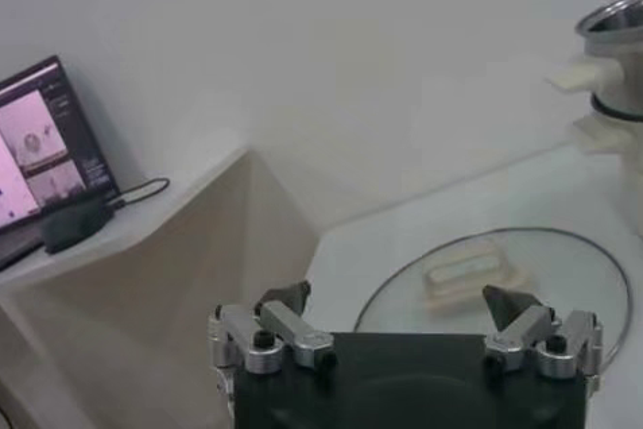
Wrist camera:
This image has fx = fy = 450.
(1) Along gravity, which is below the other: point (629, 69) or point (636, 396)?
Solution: point (636, 396)
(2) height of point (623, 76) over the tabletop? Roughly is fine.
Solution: 19 centimeters
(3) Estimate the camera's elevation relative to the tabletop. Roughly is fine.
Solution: 31 centimeters
